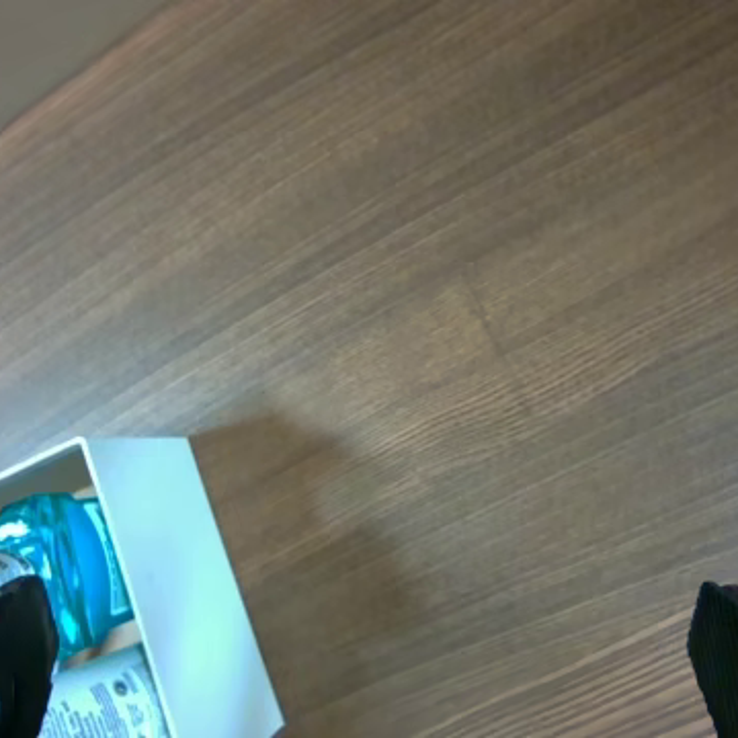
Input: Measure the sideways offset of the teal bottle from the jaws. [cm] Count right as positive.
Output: -15.6
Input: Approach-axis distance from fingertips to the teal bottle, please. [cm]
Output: 17.2
